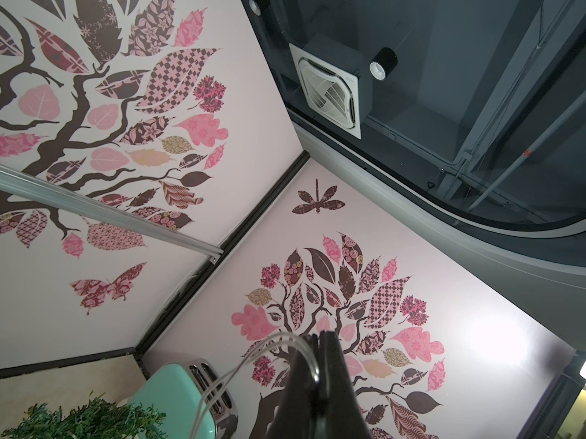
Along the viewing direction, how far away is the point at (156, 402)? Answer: 70.6cm
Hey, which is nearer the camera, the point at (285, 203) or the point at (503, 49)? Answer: The point at (285, 203)
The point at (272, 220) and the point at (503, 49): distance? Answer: 256.4cm
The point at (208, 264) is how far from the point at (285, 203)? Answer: 38.7cm
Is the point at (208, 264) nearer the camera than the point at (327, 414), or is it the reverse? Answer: The point at (327, 414)
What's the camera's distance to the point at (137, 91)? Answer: 52.0cm
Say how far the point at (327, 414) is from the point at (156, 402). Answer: 84.9cm
